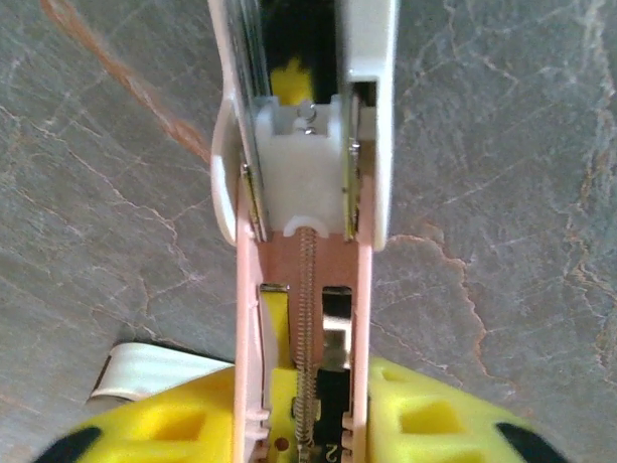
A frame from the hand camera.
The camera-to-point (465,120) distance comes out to 8.6cm.
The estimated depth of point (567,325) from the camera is 13.7cm.
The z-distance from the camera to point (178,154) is 9.8cm.
